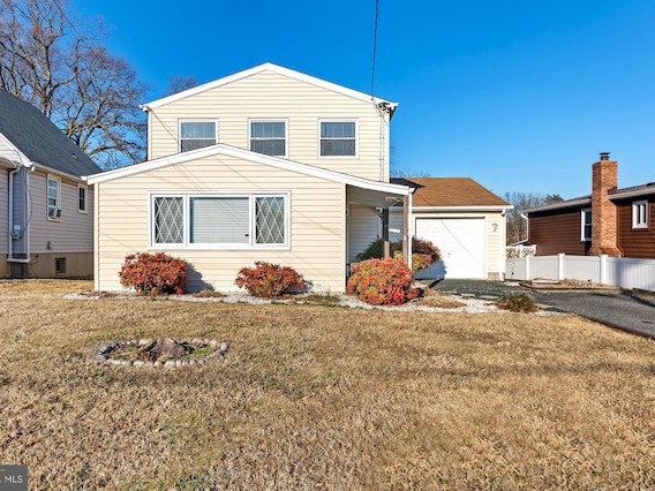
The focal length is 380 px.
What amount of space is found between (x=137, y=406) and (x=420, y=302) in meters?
6.48

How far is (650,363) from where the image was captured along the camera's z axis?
4512 mm

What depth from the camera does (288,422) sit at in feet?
9.64

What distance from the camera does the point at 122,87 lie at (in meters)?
26.5

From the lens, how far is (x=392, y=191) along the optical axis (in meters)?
9.18

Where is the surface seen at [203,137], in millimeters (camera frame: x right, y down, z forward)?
(-3977, -3457, 12143)

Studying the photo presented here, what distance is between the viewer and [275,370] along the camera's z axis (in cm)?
402

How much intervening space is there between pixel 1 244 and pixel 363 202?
11820mm

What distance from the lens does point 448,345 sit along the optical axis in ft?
16.8

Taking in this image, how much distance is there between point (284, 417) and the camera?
3014 millimetres

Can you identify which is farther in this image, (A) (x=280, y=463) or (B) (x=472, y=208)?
(B) (x=472, y=208)

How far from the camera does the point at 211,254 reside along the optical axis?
9.15 meters

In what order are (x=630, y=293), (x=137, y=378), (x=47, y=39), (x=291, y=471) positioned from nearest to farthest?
(x=291, y=471), (x=137, y=378), (x=630, y=293), (x=47, y=39)

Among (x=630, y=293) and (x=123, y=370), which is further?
(x=630, y=293)

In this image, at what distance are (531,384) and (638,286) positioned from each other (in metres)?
9.87

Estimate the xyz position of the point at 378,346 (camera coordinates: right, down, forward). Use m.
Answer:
(0.67, 1.31, 5.01)

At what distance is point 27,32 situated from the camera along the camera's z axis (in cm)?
2172

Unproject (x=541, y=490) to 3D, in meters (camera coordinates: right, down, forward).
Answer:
(1.23, 1.41, 2.23)

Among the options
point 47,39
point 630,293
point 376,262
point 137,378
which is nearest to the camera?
point 137,378

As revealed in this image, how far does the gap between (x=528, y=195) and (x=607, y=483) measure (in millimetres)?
52550

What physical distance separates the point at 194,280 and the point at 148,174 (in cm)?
277

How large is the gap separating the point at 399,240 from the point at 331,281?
5.27 m
